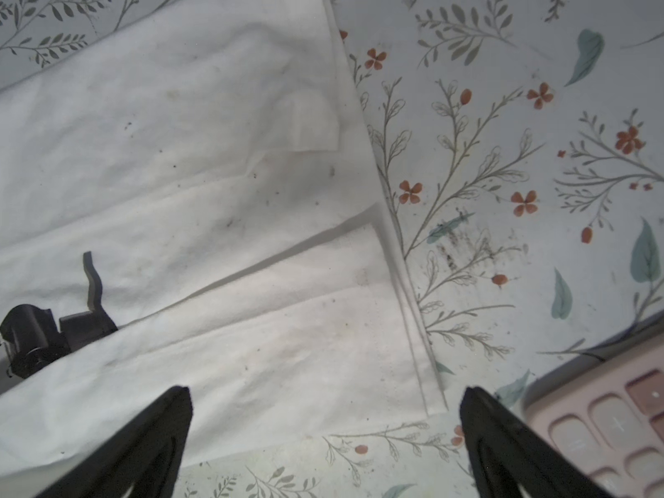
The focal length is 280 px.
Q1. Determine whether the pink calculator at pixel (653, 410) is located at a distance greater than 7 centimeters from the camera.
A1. yep

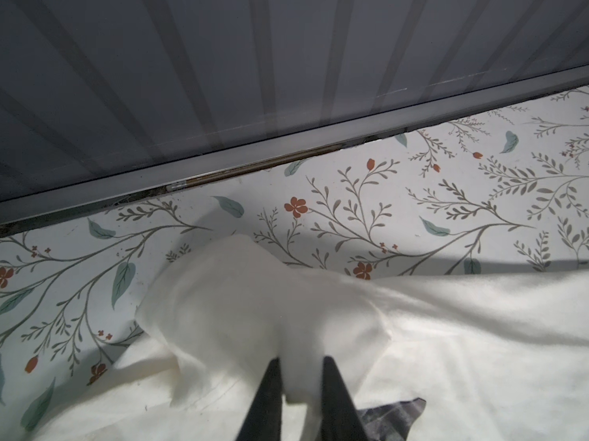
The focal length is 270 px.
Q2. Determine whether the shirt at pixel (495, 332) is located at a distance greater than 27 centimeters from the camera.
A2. nope

